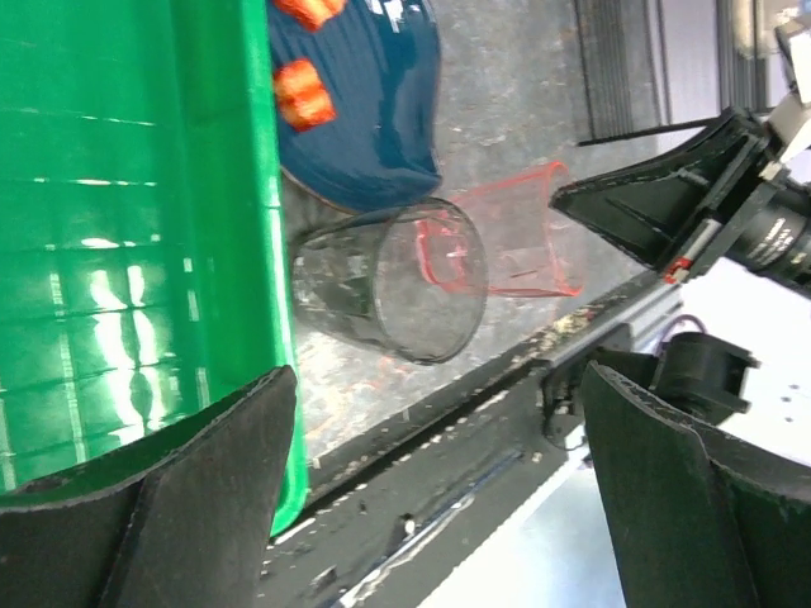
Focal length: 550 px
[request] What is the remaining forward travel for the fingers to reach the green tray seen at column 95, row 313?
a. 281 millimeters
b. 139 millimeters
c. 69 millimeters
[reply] c. 69 millimeters
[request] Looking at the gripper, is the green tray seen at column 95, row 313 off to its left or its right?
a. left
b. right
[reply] a. left
